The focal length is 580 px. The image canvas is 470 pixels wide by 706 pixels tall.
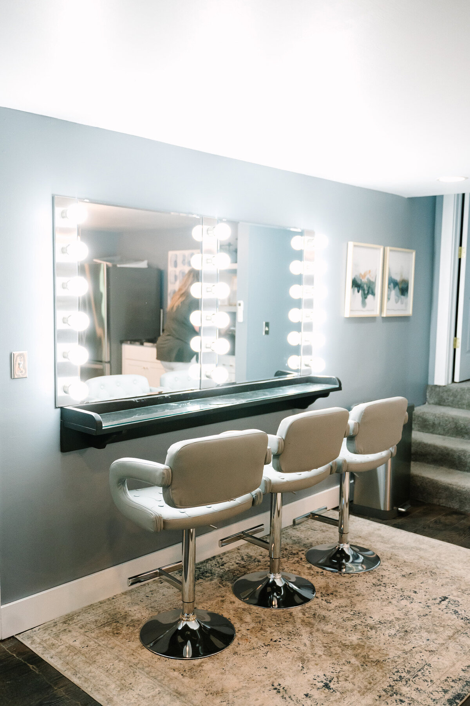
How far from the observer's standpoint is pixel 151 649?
7.66ft

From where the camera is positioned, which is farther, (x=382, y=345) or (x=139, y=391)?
(x=382, y=345)

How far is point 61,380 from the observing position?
250 centimetres

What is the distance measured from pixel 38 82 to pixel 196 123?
71 cm

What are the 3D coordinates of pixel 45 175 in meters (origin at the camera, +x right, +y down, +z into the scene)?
(-0.78, -0.74, 2.39)

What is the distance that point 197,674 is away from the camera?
2.22 m

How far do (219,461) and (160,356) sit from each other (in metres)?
0.87

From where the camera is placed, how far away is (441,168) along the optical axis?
10.9 feet

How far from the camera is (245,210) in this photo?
3217 mm

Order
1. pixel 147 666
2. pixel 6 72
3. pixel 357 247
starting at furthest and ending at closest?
pixel 357 247
pixel 147 666
pixel 6 72

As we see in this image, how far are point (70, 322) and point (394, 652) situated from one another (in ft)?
6.34

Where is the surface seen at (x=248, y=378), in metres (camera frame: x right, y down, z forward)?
(0.08, 0.14, 3.30)

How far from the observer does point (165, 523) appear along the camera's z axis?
217 centimetres

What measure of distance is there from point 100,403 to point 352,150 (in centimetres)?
177

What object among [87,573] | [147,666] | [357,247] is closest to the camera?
[147,666]

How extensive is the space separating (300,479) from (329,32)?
1.80 meters

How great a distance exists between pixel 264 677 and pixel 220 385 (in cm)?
143

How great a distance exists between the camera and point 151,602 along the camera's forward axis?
2730 millimetres

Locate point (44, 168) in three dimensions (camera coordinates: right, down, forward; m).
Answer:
(-0.78, -0.76, 2.38)

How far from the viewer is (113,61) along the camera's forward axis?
5.98ft

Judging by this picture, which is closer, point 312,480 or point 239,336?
point 312,480

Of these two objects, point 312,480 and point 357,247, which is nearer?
point 312,480

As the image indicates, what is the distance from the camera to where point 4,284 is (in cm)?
230
